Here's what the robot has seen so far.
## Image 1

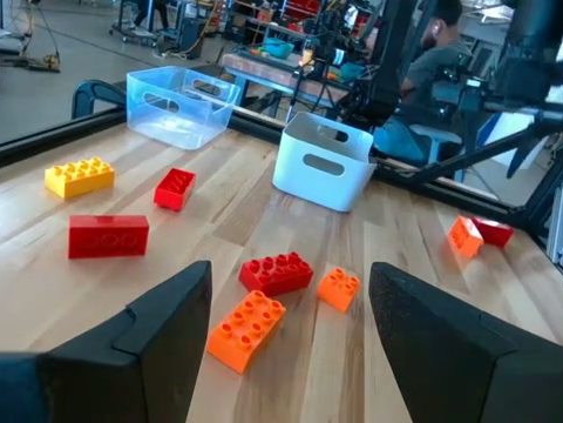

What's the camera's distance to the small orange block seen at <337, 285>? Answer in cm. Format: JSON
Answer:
{"answer_cm": 35.5}
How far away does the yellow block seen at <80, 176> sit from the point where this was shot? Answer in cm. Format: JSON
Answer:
{"answer_cm": 38.6}
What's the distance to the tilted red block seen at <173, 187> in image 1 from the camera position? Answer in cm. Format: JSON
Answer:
{"answer_cm": 42.3}
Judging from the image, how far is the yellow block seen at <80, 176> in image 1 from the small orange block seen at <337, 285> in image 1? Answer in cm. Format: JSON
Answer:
{"answer_cm": 28.4}
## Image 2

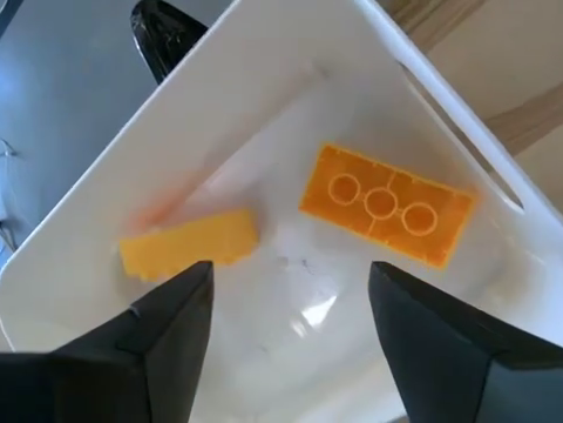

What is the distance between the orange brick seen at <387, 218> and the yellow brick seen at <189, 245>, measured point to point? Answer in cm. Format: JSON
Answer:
{"answer_cm": 9.2}
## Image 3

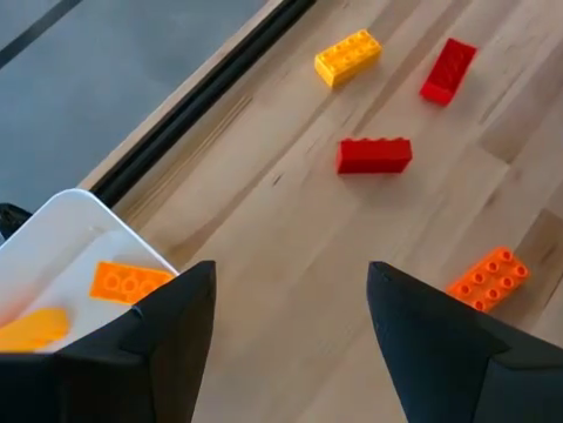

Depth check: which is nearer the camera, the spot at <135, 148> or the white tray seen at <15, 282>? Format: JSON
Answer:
{"answer": "white tray seen at <15, 282>"}
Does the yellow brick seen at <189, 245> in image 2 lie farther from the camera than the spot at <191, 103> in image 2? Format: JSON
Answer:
{"answer": true}
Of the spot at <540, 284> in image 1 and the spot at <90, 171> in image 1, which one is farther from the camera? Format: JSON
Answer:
{"answer": "spot at <540, 284> in image 1"}
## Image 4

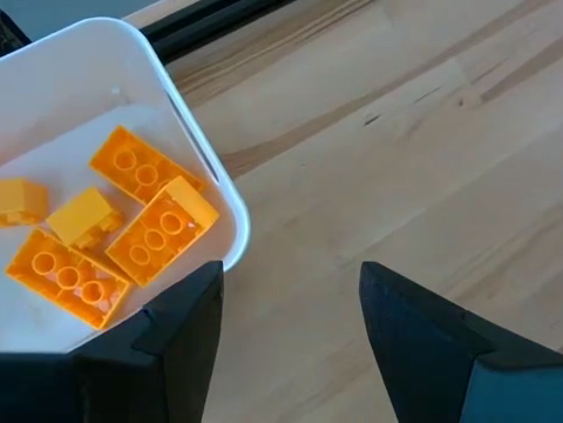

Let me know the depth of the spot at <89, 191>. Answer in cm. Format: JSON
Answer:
{"answer_cm": 21.1}
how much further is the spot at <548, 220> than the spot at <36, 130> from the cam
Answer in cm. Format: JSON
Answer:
{"answer_cm": 6.4}
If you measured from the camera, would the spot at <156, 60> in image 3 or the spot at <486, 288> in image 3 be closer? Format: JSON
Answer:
{"answer": "spot at <486, 288> in image 3"}
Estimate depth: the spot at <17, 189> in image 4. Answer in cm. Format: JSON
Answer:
{"answer_cm": 20.7}
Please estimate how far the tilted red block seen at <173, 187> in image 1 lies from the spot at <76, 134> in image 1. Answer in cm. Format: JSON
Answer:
{"answer_cm": 19.5}
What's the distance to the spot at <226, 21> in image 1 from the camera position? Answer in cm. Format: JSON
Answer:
{"answer_cm": 462.2}
